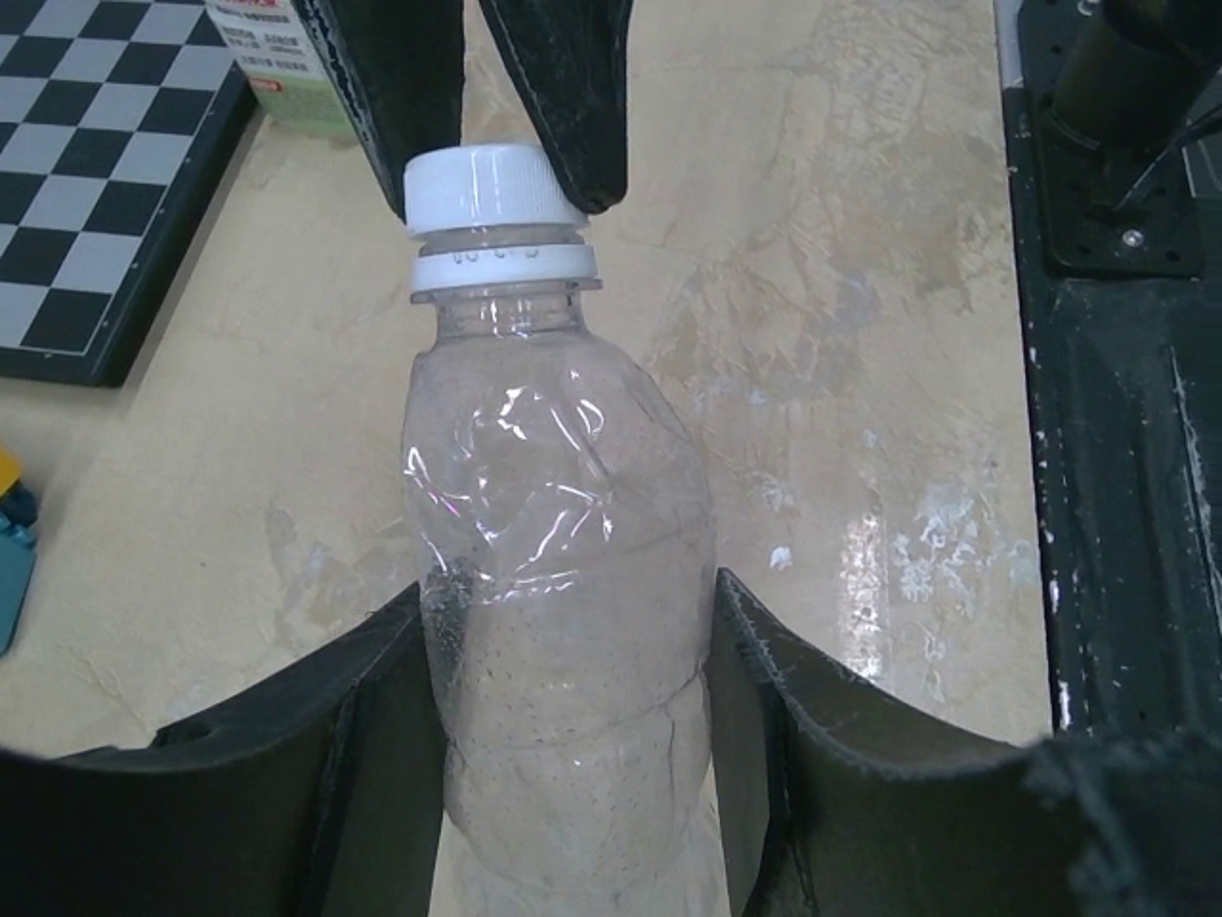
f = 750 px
- the white cap at x=499, y=182 span: 0.9 inches
- width of the white cap at x=499, y=182: 0.5 inches
- camera depth of the white cap at x=499, y=182: 4.4 inches
